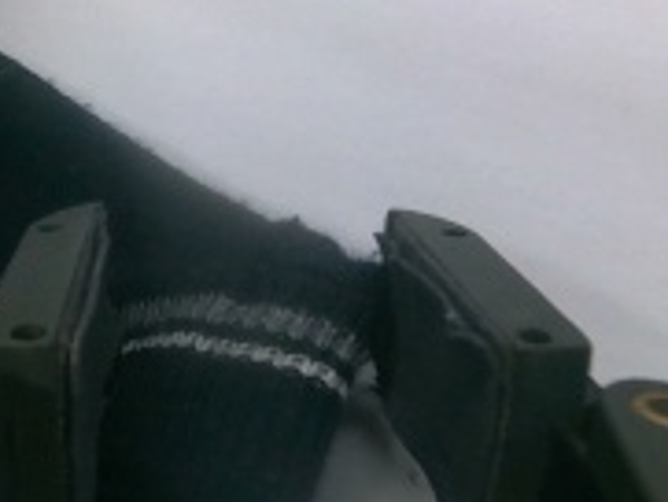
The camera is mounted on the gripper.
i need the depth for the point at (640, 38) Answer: 15 centimeters
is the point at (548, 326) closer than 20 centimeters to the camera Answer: yes
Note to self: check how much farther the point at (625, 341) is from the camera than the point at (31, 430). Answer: 5 centimeters
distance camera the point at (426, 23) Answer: 15 centimeters
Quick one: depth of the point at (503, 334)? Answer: 8 centimeters
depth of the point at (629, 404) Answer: 7 centimeters
